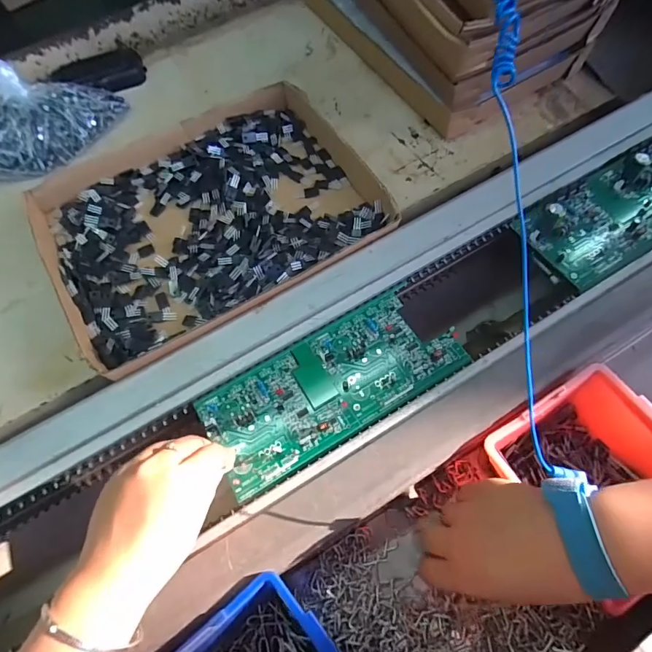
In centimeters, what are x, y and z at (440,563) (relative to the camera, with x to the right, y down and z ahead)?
(7.7, 15.9, 29.1)

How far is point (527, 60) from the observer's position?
0.490 meters

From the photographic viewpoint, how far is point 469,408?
0.335m

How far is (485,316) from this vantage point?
0.495 metres

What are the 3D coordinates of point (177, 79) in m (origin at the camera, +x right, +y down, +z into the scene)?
(-0.189, -0.314, 0.551)

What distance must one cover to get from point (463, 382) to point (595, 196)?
9.91 inches

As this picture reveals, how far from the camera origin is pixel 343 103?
1.726 feet

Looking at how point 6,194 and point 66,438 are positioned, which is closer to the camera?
point 66,438

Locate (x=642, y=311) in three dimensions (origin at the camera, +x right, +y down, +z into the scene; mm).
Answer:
(265, -12, 362)

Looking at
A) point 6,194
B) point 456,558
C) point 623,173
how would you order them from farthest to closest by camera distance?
1. point 6,194
2. point 623,173
3. point 456,558

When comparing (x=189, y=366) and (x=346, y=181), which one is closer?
(x=189, y=366)

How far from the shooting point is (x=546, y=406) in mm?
327

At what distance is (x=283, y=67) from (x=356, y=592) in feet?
1.928

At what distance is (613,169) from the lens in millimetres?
440

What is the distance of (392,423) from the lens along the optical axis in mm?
335

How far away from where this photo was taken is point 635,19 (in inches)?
25.35

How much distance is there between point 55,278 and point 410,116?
1.385ft

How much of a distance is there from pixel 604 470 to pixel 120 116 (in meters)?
0.616

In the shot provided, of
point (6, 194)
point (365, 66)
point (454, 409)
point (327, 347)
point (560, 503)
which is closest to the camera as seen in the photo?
point (560, 503)

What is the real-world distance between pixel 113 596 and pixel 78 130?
1.530 feet

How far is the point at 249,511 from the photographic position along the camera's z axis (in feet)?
1.041

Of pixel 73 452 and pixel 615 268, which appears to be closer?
pixel 73 452

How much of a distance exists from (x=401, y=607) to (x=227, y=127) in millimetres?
496
